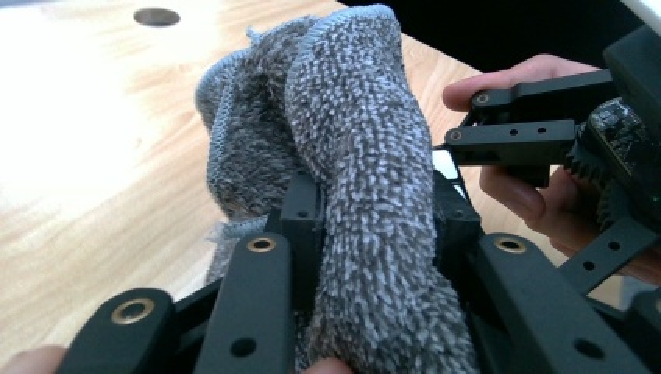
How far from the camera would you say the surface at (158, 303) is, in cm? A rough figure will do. 6 cm
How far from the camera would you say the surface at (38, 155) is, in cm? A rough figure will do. 23 cm
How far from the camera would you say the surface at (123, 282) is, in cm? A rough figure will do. 19 cm
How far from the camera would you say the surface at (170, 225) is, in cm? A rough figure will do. 22 cm
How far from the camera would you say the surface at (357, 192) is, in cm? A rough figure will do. 7 cm
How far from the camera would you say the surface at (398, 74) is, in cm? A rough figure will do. 9 cm
